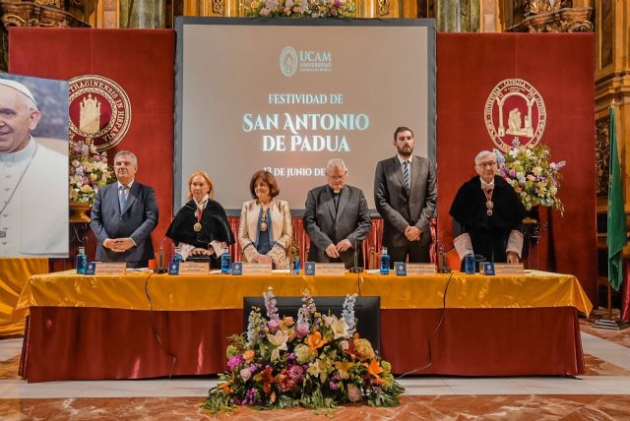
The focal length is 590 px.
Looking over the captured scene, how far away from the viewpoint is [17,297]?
19.5 feet

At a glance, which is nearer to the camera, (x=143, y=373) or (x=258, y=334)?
(x=258, y=334)

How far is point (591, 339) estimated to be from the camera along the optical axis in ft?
18.3

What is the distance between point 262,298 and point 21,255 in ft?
10.3

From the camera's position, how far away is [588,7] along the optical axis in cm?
771

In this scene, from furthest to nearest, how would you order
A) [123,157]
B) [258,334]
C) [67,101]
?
[67,101], [123,157], [258,334]

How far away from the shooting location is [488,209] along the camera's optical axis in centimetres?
461

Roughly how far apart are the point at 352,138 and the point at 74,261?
340 cm

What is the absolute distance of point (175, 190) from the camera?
665 centimetres

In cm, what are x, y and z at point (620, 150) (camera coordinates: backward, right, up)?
(-718, 374, 74)

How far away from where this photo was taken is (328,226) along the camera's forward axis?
15.4ft

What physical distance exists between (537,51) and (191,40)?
4045 millimetres

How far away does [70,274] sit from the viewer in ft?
13.0

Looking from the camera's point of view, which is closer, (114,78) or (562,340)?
(562,340)

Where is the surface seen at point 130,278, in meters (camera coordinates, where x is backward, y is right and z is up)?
(-3.84, -1.21, -0.45)

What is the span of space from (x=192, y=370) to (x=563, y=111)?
531 centimetres

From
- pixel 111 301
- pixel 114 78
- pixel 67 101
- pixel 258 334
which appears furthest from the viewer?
pixel 114 78

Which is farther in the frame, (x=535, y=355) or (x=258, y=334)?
(x=535, y=355)

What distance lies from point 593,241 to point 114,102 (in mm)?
5810

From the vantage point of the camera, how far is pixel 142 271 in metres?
4.12

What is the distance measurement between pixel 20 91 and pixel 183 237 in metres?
2.24

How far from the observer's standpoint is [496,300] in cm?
391

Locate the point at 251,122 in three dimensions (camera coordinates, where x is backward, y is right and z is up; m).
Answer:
(-6.70, -0.73, 1.01)
